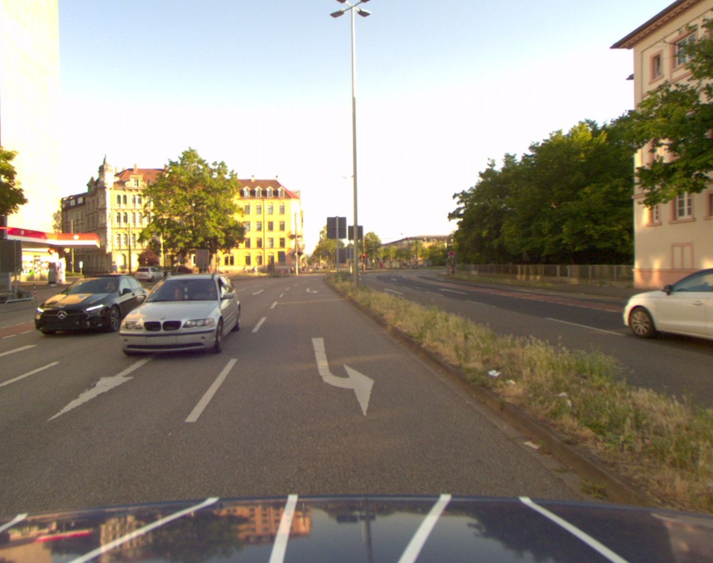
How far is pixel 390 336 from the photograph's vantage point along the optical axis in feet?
32.8

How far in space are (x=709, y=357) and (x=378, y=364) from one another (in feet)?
18.2

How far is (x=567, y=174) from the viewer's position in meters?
33.3

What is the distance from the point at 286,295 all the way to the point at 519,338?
15.3 metres

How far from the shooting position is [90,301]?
33.6 feet

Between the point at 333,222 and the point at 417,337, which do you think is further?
the point at 333,222

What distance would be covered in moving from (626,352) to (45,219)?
6098cm

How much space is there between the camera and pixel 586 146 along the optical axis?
108 ft

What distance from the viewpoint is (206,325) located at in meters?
7.38

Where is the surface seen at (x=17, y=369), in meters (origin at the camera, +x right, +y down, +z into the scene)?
(-5.94, 1.54, 7.12)

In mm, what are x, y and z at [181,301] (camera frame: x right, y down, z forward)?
(-3831, 431, 9243)

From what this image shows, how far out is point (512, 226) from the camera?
3565 cm

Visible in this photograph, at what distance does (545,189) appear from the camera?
34.5 m

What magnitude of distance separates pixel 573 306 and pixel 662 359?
1004 centimetres

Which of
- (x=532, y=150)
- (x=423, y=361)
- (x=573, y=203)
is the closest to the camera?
(x=423, y=361)

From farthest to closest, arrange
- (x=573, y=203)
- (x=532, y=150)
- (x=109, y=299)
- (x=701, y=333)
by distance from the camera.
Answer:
(x=532, y=150), (x=573, y=203), (x=109, y=299), (x=701, y=333)

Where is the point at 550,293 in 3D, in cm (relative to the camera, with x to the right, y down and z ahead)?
(972, 61, 2518)

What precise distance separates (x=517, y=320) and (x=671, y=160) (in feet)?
51.0

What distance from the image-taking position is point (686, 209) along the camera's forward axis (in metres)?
22.5

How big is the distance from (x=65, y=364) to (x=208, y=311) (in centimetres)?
271

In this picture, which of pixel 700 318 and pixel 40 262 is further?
pixel 40 262

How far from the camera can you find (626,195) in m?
30.8

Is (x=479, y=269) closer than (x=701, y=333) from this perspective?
No
